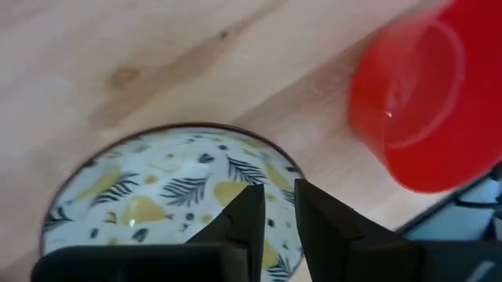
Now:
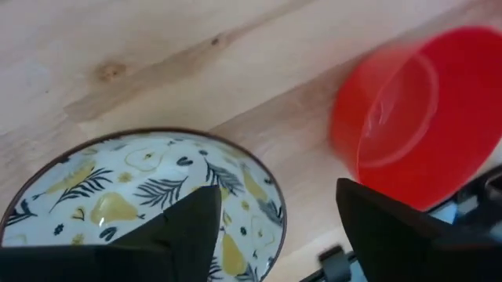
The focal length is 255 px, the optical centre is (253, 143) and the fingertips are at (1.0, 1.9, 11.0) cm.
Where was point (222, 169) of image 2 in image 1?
[244, 162]
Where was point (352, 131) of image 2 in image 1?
[372, 113]
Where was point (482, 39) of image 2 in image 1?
out of view
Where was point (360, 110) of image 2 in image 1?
[379, 90]
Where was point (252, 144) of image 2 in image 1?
[273, 133]
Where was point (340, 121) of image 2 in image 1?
[358, 103]
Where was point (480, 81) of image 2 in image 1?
out of view
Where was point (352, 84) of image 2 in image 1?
[369, 62]
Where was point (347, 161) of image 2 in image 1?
[370, 145]
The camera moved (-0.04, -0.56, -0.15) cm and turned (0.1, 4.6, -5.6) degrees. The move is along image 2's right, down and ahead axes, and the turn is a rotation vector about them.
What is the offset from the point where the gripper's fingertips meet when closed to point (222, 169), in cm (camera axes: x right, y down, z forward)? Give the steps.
Same point in image 1: (244, 162)
Lens distortion: small
With the camera's turn undone = (244, 162) rotated by (-0.1, -4.6, 5.6) degrees = (222, 161)
Disparity in y = 161 - 169 = -8 px, too small to triangulate
Depth ≈ 14.2 cm
Right of the camera = (x - centre x) × depth / focal length = (222 - 253) × 14.2 / 255 = -1.7 cm
Down from the camera = (y - centre y) × depth / focal length = (169 - 143) × 14.2 / 255 = 1.4 cm
Offset = (right, down, depth) - fingertips = (-1.7, 1.4, 14.2) - (1.0, 1.9, 11.0) = (-2.7, -0.5, 3.2) cm
Between the fingers? no
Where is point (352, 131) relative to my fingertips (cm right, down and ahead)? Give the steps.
Same point in image 1: (372, 113)
Lens distortion: small
With the camera's turn undone = (372, 113) rotated by (-0.1, -4.6, 5.6) degrees = (350, 125)
Disparity in y = 125 - 131 = -6 px, too small to triangulate
Depth ≈ 14.8 cm
Right of the camera = (x - centre x) × depth / focal length = (352 - 253) × 14.8 / 255 = 5.7 cm
Down from the camera = (y - centre y) × depth / focal length = (131 - 143) × 14.8 / 255 = -0.7 cm
Offset = (right, down, depth) - fingertips = (5.7, -0.7, 14.8) - (1.0, 1.9, 11.0) = (4.7, -2.6, 3.8) cm
Between the fingers? no
